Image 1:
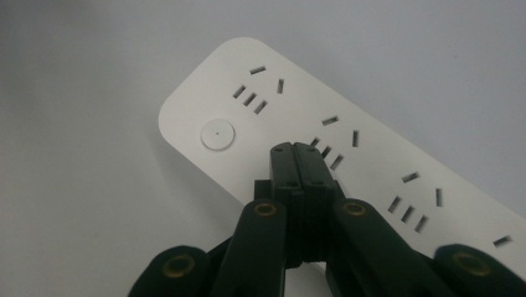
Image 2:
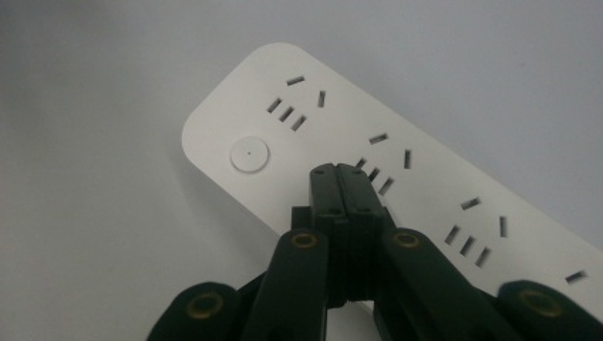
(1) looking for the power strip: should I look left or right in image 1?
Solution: right
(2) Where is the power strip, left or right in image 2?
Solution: right
